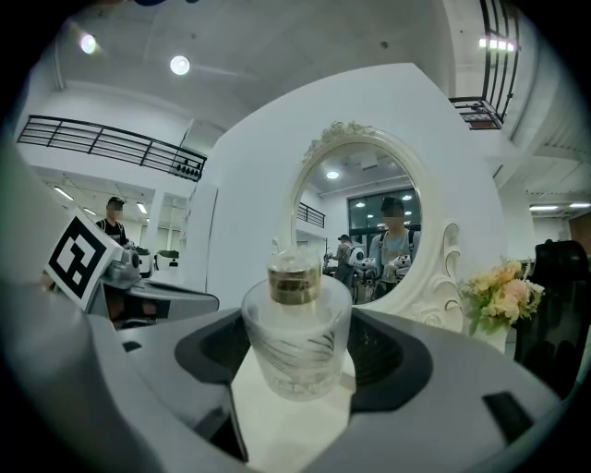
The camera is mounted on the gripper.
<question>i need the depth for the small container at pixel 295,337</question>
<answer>About 5.3 cm.</answer>
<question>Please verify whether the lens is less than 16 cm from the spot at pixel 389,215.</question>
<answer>No.</answer>
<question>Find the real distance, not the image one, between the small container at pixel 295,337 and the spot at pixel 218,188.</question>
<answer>About 183.9 cm.</answer>
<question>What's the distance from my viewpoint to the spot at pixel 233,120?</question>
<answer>About 313.5 cm.</answer>
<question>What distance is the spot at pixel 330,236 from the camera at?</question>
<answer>About 48.6 cm.</answer>
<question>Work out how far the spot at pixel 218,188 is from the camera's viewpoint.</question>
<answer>About 150.0 cm.</answer>
